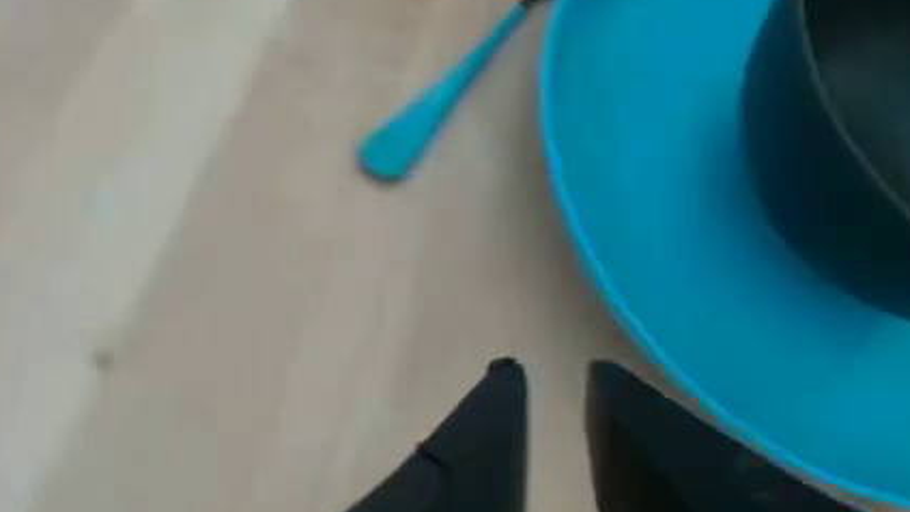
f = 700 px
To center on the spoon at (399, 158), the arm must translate left.
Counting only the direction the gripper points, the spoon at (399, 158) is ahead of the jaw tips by fourteen centimetres.
